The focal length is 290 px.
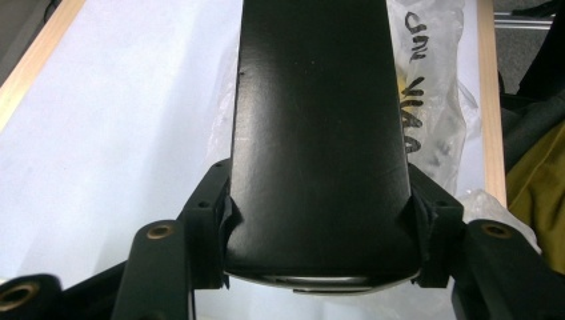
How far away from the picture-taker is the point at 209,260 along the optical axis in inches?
3.07

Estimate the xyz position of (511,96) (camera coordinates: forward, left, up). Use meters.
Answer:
(0.473, -0.377, 0.105)

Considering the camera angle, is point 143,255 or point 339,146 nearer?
point 143,255

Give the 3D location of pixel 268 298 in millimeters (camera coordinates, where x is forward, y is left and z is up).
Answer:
(232, 11, -111)

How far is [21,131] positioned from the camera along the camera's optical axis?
32.0 cm

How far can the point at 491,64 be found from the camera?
1.001ft

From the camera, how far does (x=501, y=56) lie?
1.193 m

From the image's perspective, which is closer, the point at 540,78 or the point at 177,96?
the point at 177,96

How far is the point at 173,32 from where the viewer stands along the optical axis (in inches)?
14.22

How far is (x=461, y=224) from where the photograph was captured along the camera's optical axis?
0.240ft

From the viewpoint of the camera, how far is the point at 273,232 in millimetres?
82

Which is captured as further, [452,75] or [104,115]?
[104,115]

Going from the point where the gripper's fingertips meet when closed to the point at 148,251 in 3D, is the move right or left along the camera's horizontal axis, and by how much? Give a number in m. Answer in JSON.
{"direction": "left", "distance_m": 0.040}

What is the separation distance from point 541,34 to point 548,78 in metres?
1.102

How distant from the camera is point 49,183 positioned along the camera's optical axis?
0.292 meters

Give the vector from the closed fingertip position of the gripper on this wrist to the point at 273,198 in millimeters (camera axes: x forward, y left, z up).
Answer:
(-27, 12, -4)

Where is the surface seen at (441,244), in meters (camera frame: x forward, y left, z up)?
(0.075, -0.042, -0.022)

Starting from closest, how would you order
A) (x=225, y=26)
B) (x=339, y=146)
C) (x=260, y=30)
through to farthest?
(x=339, y=146), (x=260, y=30), (x=225, y=26)

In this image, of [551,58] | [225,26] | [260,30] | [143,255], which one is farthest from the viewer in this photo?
[551,58]

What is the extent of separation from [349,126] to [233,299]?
197 mm

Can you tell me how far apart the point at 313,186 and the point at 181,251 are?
0.041 meters

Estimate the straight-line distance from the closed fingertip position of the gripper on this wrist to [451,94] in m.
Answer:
0.181

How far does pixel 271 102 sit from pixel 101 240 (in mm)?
248

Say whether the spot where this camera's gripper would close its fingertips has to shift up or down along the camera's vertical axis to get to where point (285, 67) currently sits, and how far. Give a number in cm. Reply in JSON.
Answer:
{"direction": "up", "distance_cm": 4.2}

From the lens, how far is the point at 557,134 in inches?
12.28

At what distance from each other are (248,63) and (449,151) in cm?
19.1
